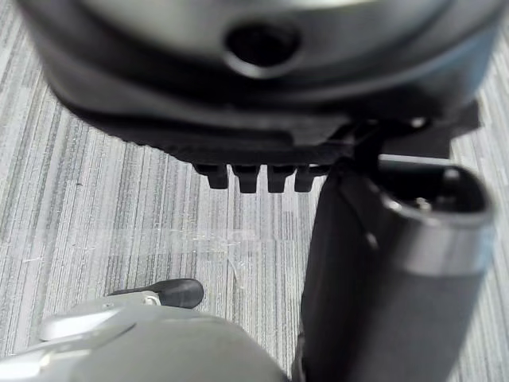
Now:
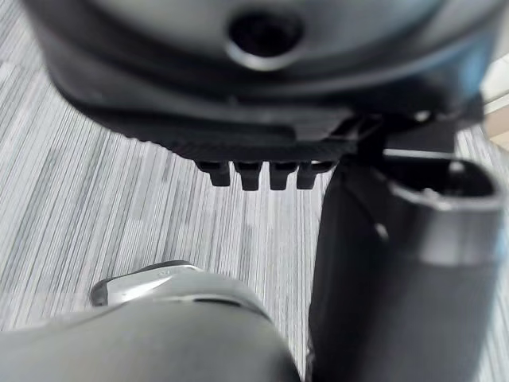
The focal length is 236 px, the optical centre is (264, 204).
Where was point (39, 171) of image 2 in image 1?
hidden
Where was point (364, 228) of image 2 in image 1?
on the gripper
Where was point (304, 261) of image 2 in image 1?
hidden
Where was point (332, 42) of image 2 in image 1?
moved
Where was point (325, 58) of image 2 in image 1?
moved
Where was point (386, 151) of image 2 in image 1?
moved
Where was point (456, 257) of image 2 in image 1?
moved
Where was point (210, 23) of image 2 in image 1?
moved
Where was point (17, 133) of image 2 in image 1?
hidden
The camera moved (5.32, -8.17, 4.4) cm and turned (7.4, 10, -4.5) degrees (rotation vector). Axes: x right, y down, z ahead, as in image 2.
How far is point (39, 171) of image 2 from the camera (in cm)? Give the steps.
In image 1: hidden, so can't triangulate
Estimated depth ≈ 51.1 cm
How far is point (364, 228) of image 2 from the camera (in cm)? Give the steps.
In image 1: it moves with the camera, so can't triangulate
Estimated depth ≈ 4.2 cm
